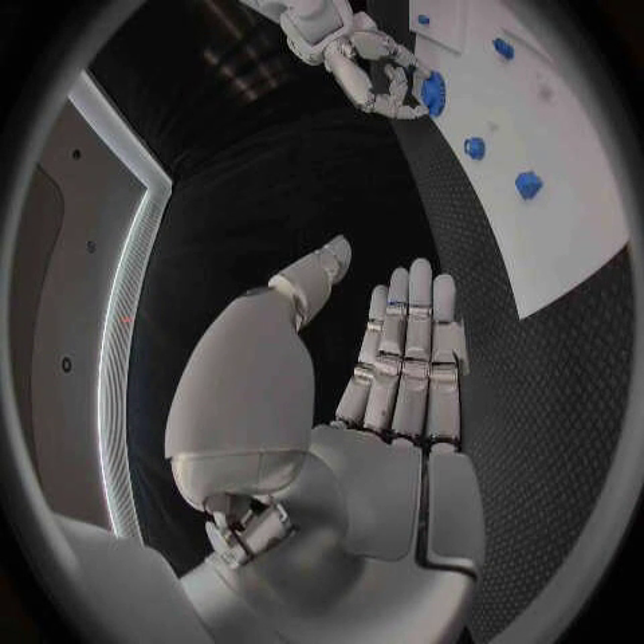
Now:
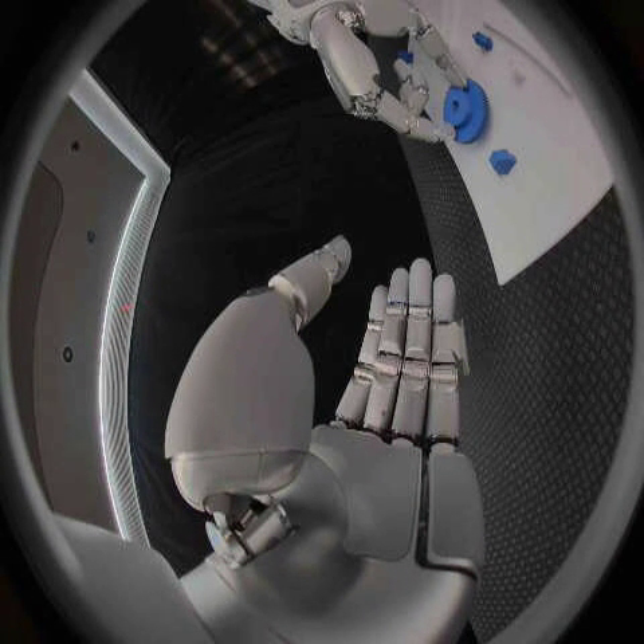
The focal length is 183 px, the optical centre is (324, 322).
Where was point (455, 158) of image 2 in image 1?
[466, 168]
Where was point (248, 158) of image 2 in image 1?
[249, 171]
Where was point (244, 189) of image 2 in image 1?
[245, 203]
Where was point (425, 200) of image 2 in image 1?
[433, 213]
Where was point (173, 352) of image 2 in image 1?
[173, 366]
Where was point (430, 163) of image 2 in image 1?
[437, 173]
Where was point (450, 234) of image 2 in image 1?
[461, 249]
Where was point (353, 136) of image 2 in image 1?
[354, 147]
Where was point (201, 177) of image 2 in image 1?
[202, 190]
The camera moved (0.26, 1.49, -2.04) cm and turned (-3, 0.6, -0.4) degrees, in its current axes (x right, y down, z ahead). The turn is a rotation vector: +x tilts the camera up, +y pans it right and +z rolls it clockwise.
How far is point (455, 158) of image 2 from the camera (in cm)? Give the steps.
Same point in image 1: (466, 168)
Lens distortion: too large to triangulate
Depth by eye ≈ 18.0 cm
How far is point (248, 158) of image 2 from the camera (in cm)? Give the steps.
Same point in image 1: (249, 171)
Lens distortion: too large to triangulate
Depth by eye ≈ 95.7 cm
